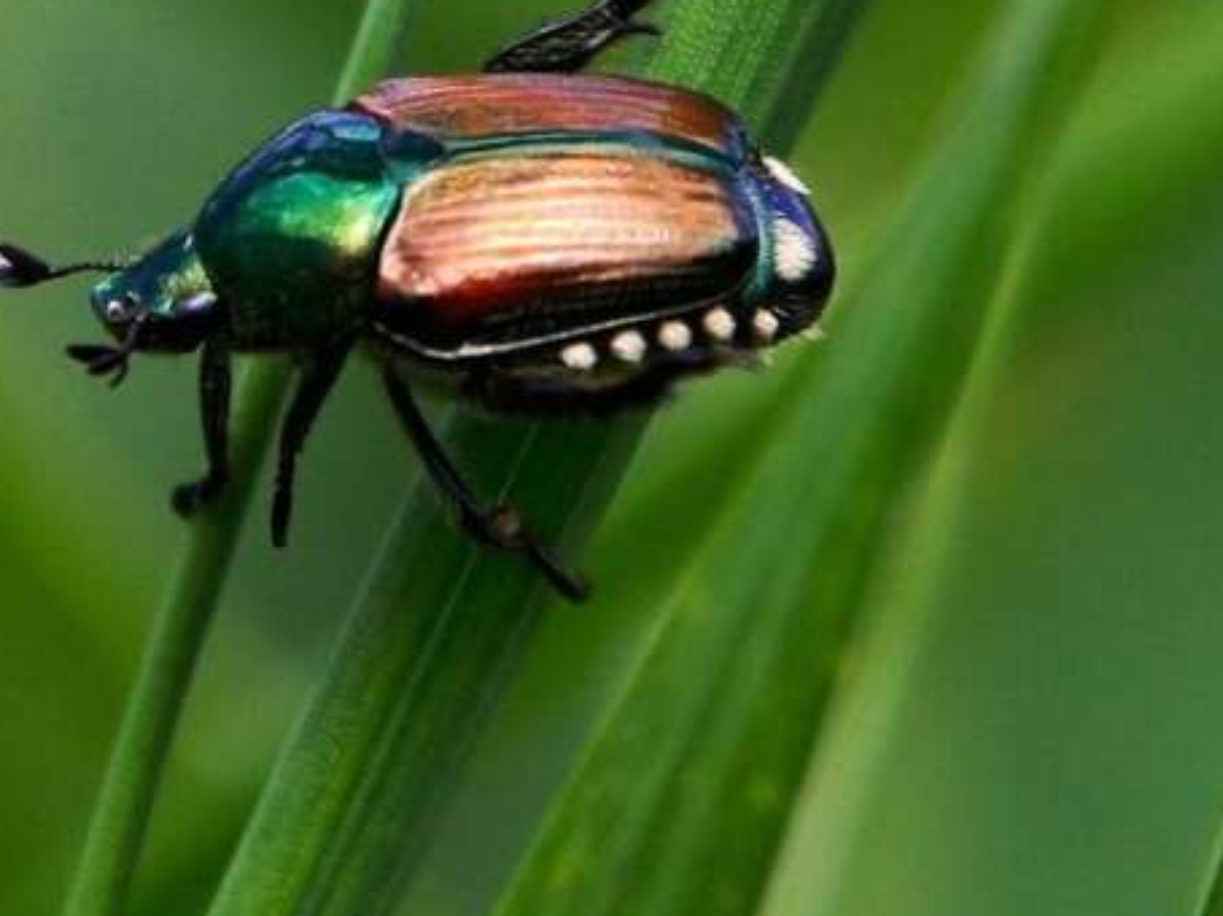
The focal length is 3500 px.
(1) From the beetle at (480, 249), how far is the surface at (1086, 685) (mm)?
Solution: roughly 19 millimetres
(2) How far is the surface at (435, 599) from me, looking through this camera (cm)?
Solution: roughly 4.2 centimetres
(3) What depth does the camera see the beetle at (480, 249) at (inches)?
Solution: roughly 2.0 inches
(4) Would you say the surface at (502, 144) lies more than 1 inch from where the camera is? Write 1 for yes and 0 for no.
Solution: 1
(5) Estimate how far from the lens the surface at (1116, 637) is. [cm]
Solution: roughly 6.5 centimetres
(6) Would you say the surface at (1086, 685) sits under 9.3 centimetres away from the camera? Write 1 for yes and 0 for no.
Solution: 1
